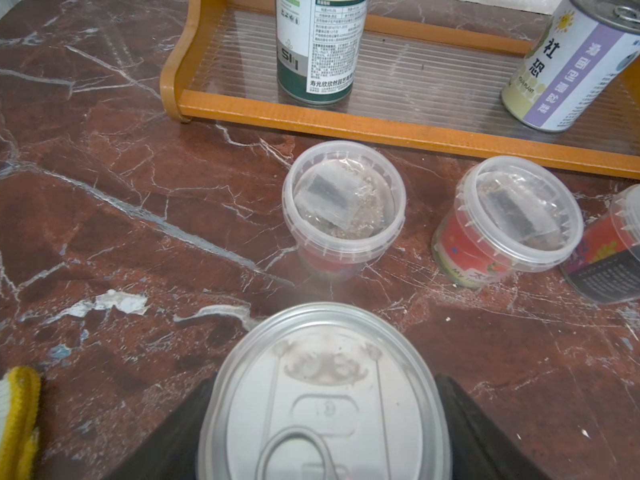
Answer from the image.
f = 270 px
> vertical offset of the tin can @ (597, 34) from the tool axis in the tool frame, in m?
Move 0.125 m up.
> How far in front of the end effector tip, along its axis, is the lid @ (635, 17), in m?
Roughly 0.191 m ahead of the tips.
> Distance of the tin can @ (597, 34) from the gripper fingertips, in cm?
Around 30.1 cm to the tin can @ (597, 34).
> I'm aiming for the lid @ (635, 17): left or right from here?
That's right.
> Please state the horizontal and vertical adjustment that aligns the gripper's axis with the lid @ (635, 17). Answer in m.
It's 0.236 m right and 0.137 m up in the gripper's frame.
